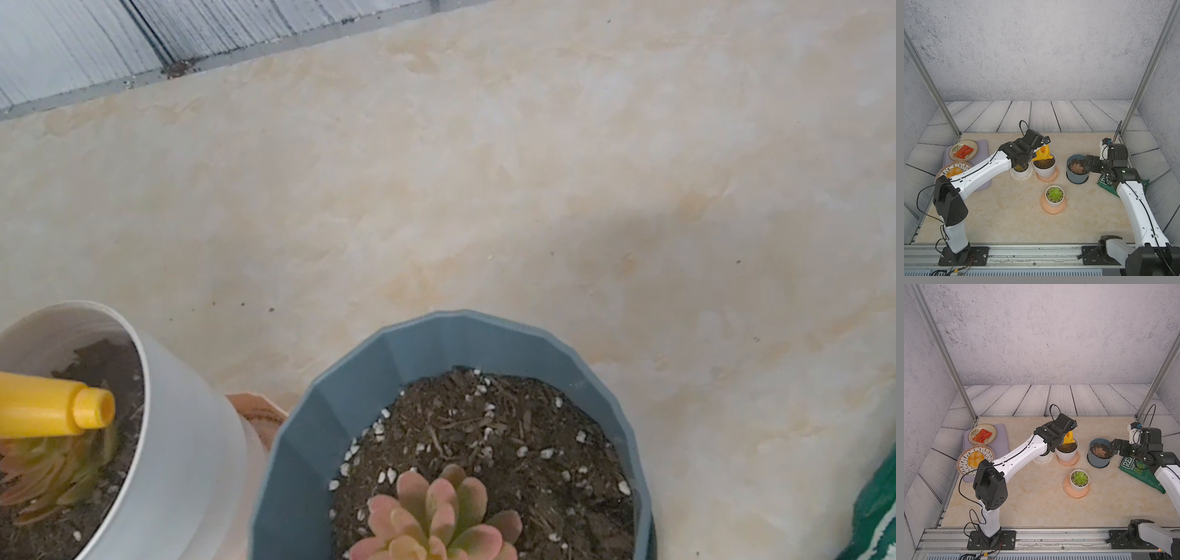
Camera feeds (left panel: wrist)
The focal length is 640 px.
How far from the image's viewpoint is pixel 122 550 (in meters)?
0.25

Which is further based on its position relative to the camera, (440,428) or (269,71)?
(269,71)

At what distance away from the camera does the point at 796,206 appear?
0.33 metres

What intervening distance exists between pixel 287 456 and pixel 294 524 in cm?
2.5

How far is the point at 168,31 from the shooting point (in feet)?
1.81

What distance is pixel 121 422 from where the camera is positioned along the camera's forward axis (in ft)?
0.95

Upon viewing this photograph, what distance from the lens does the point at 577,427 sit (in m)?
0.23

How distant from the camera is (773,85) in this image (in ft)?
1.20

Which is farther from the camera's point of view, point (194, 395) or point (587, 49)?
point (587, 49)

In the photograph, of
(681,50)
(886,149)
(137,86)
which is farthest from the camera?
(137,86)

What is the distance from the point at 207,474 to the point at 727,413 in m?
0.24

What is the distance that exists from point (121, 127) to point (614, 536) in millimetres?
498

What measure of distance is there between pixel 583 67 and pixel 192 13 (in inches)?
12.23

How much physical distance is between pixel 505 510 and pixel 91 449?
183mm

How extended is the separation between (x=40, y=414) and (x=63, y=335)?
82 mm

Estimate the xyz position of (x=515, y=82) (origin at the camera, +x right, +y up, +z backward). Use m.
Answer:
(0.046, 0.116, -0.430)

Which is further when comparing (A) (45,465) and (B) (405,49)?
(B) (405,49)

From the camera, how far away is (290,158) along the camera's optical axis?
0.47 m

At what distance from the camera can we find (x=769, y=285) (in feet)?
1.04

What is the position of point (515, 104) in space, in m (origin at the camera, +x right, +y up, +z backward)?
(0.045, 0.101, -0.422)

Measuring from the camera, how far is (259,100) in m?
0.51

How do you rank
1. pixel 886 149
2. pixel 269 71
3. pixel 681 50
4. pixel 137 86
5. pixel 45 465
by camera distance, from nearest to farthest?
pixel 45 465
pixel 886 149
pixel 681 50
pixel 269 71
pixel 137 86

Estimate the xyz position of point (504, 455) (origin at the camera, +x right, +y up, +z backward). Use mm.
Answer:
(22, -64, -239)
